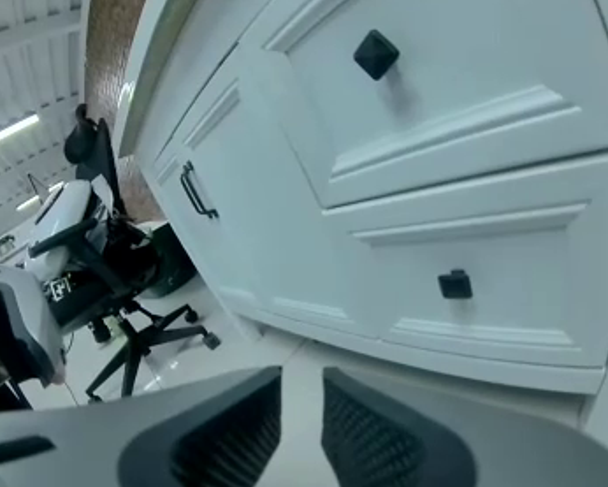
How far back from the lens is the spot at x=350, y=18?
0.171 meters
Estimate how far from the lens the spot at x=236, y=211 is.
0.460 meters
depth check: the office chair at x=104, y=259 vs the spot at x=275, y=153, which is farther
The office chair at x=104, y=259
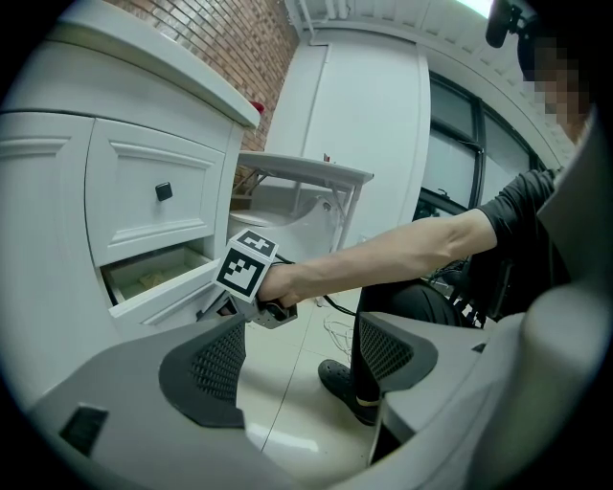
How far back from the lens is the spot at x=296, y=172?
0.645 meters
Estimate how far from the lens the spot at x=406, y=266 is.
0.187 meters
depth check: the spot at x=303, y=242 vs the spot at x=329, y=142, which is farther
The spot at x=329, y=142
